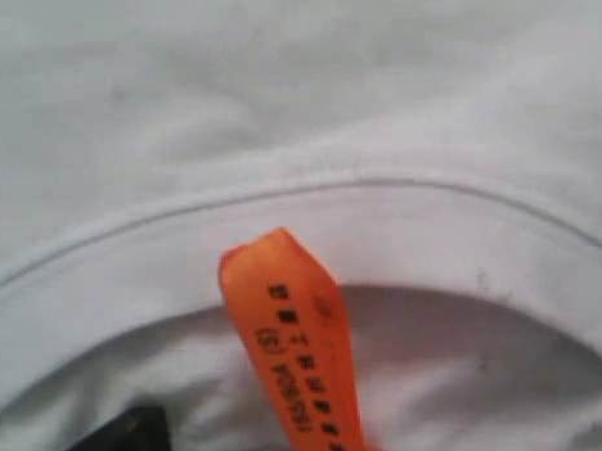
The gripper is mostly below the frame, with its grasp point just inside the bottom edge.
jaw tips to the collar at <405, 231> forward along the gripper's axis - 6 mm
